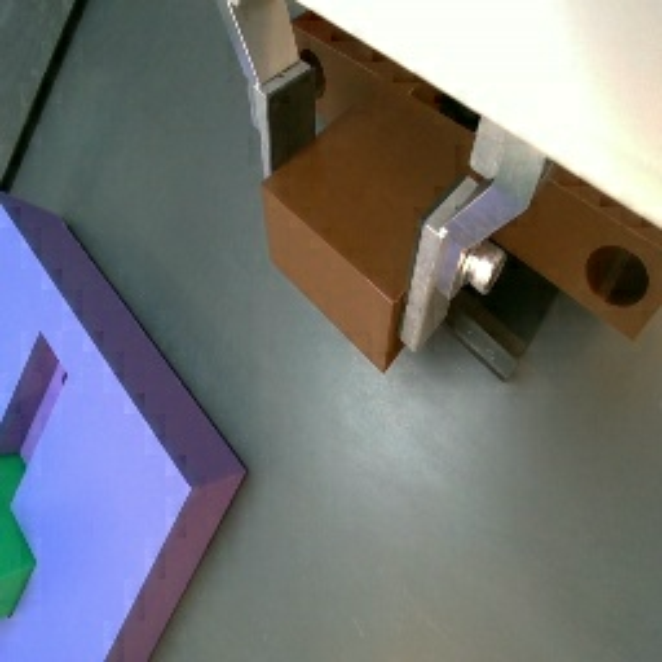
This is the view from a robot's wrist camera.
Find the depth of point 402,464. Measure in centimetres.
21.2
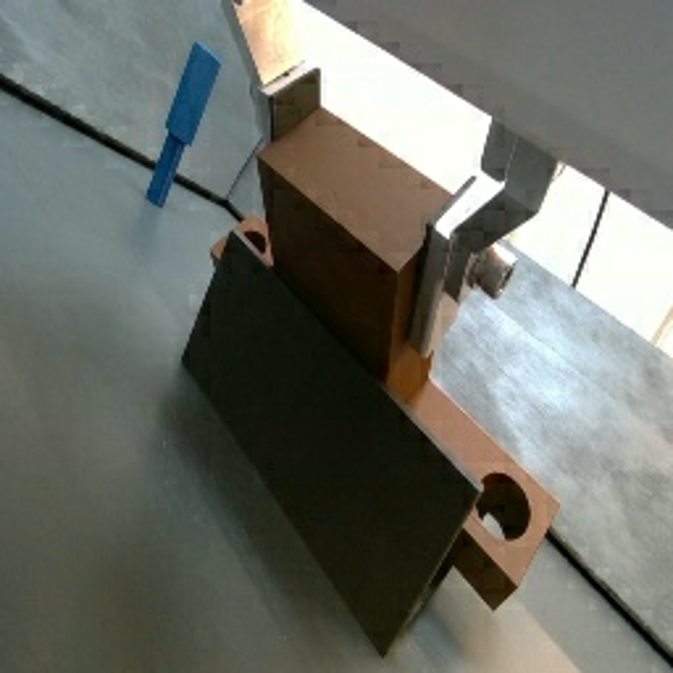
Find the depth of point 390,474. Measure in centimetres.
12.5
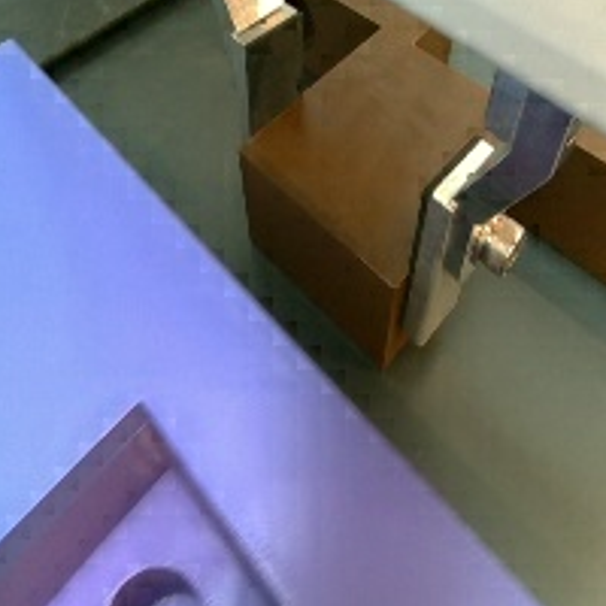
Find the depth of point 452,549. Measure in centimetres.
6.4
